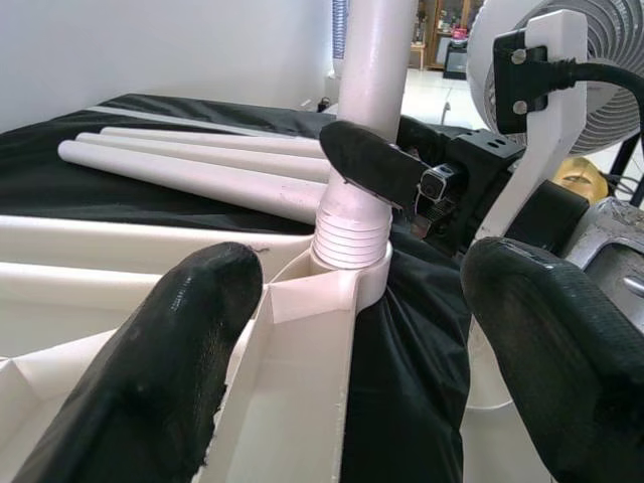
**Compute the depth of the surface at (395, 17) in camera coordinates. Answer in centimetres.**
18.7 centimetres, roughly.

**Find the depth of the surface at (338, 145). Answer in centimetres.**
Maybe 20.8 centimetres.

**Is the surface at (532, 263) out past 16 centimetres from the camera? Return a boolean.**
false

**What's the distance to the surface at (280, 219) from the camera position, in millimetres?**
331 millimetres.

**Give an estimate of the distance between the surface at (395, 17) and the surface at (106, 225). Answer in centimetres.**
Around 21.2 centimetres.

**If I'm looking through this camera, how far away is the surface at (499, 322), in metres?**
I'd estimate 0.085 metres.

